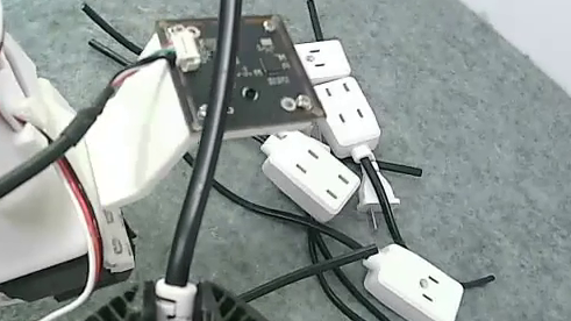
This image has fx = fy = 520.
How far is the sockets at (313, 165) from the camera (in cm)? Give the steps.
Actual size ≈ 3.6 cm
Endpoints: (285, 194), (329, 149)
Apparent size = √((329 − 285)² + (194 − 149)²) = 63 px
Distance from the camera = focal length × actual size / apparent size = 520 × 3.6 / 63 = 29.7 cm
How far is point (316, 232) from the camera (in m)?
0.31
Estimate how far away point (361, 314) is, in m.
0.29
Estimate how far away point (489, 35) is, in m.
0.42
